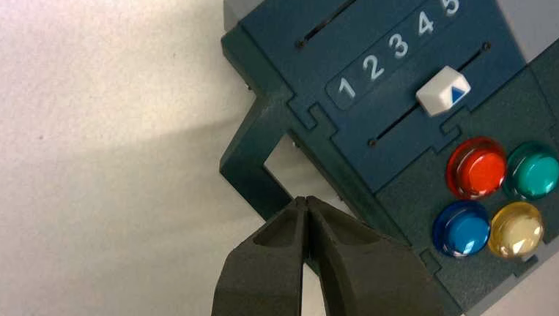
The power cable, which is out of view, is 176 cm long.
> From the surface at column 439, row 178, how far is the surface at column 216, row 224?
The distance is about 15.6 cm.
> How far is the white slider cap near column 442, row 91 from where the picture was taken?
About 13.4 cm.
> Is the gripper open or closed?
The gripper looks closed, with its dark fingers together.
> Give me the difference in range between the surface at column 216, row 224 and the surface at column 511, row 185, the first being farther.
7.9 cm more distance.
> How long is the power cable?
176 cm
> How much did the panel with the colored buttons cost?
Can't tell from the photo.
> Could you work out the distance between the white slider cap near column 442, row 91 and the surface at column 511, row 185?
Straight line: 7.0 cm.
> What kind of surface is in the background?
It is a plain, pale, off-white surface.
